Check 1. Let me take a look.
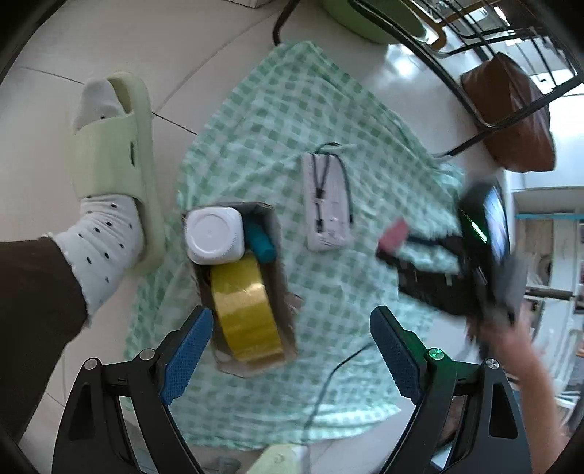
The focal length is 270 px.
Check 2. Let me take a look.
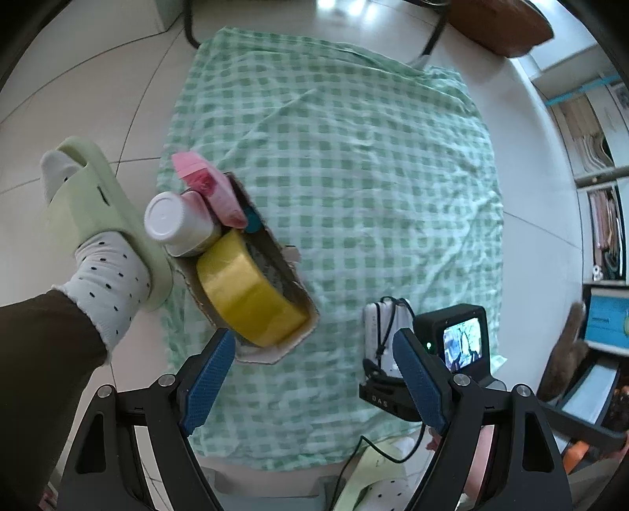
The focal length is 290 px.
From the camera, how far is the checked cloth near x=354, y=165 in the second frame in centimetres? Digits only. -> 33.9
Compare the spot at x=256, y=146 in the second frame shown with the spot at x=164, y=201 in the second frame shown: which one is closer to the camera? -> spot at x=164, y=201 in the second frame shown
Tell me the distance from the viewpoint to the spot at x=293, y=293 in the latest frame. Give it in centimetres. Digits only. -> 21.9
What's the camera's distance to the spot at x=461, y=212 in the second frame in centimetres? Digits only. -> 37.8
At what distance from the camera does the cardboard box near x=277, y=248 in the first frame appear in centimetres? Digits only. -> 24.5
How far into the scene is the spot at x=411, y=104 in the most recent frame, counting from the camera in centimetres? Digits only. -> 35.8
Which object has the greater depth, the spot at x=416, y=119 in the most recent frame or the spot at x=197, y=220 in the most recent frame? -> spot at x=416, y=119 in the most recent frame
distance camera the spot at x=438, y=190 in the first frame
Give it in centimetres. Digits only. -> 44.4
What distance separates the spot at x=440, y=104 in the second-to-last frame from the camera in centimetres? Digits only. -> 48.2
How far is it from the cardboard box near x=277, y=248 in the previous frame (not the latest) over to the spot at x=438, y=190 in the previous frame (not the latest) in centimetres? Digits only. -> 43.2
